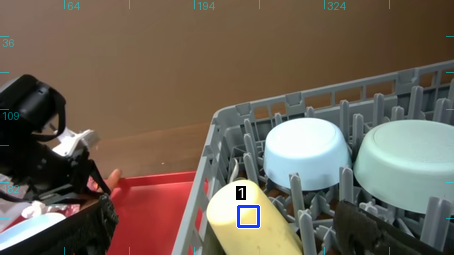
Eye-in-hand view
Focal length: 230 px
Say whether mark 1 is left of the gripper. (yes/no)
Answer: No
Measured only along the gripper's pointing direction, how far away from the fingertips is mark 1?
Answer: 76 millimetres from the fingertips.
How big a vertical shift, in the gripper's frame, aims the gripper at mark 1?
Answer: Jog 82 millimetres down.
